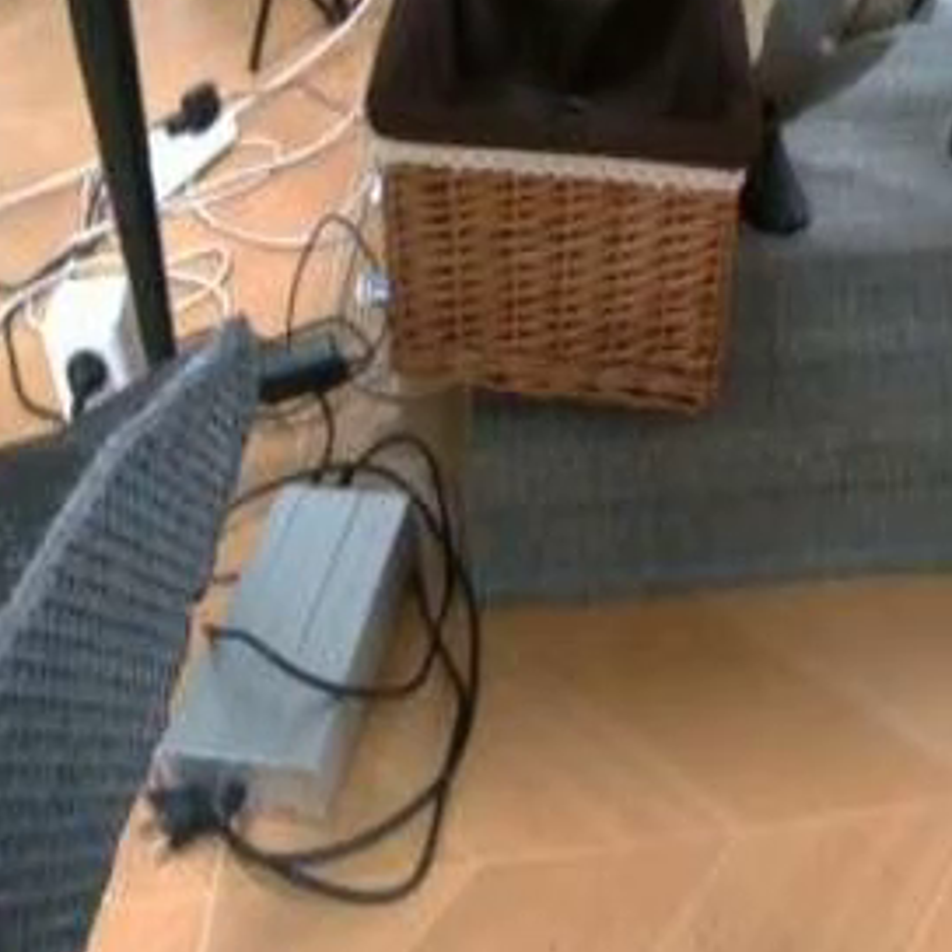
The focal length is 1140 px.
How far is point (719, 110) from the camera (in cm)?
103.0
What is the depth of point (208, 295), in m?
1.434
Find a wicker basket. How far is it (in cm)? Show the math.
Location: (551, 274)
Edges: (389, 261), (728, 292)
Apparent size = √((728 - 389)² + (292 - 261)²) = 340 px
Real size ≈ 29.3 cm
Depth = focal length · real size / apparent size = 1140 · 29.3 / 340 = 98.2 cm
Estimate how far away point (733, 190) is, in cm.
96.1
